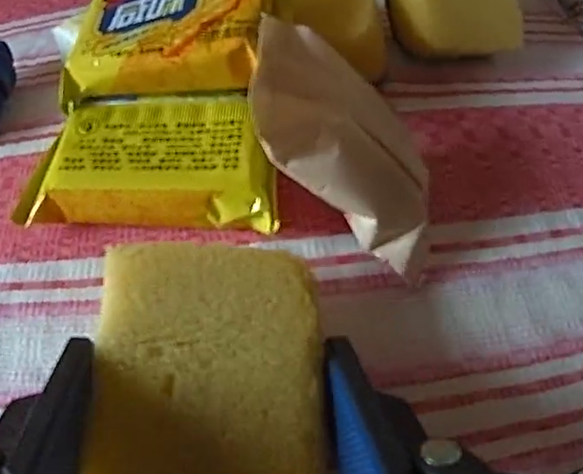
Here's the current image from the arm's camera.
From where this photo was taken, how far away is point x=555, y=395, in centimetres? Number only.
12.5
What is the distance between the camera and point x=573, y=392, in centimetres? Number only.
12.5
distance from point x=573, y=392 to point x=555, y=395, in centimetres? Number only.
0.6
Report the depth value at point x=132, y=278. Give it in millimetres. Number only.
112
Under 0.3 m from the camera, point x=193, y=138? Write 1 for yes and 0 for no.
1
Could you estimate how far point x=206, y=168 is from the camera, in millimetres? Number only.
151
